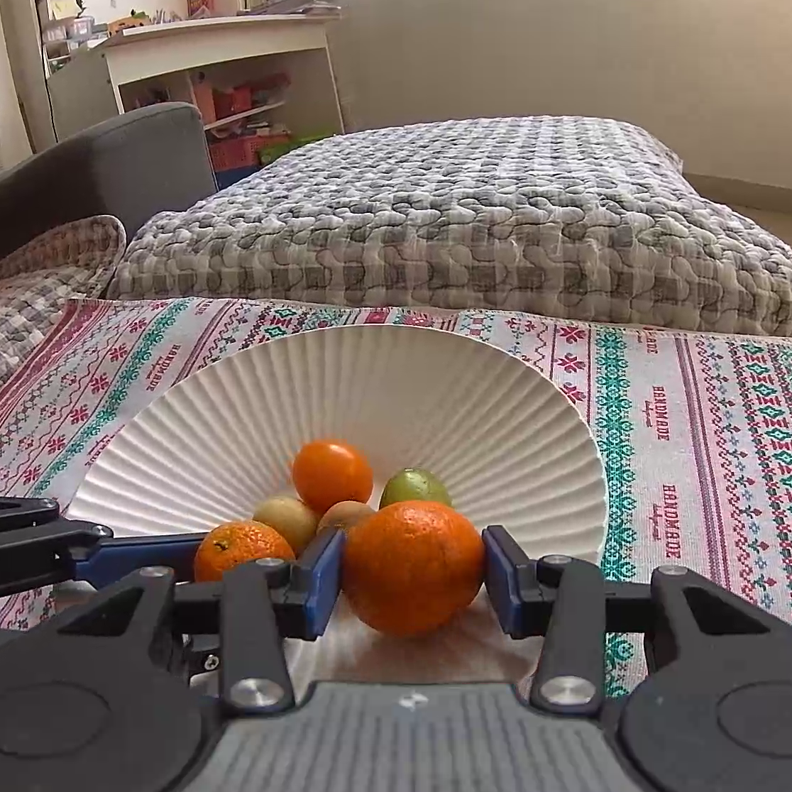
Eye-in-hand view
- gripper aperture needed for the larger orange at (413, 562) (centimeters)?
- 3.8 centimeters
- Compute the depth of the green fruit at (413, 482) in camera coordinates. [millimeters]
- 186 millimeters
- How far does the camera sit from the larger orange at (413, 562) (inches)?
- 4.9 inches
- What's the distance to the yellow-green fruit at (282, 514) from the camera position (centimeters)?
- 18.8 centimeters
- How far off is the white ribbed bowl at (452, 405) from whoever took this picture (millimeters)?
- 230 millimeters
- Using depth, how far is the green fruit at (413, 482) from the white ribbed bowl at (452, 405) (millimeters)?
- 55 millimeters
